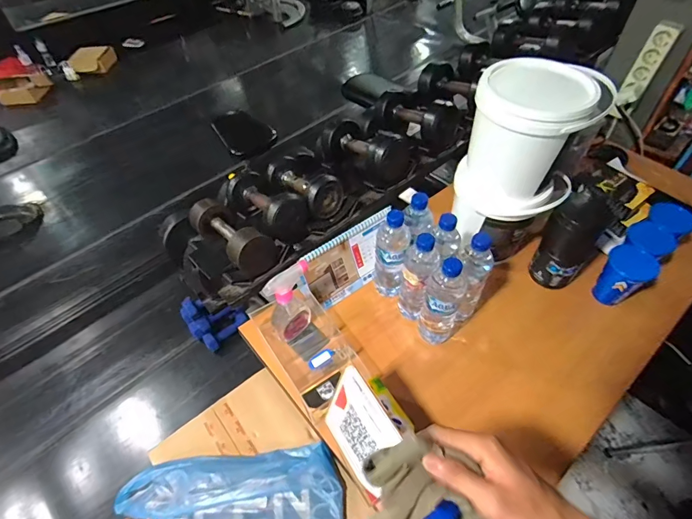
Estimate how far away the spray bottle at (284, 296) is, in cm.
77.3
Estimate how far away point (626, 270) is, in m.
0.802
